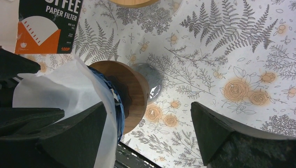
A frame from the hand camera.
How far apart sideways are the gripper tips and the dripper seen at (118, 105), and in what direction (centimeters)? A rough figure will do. left by 3 cm
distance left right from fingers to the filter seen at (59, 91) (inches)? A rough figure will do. left by 3 in
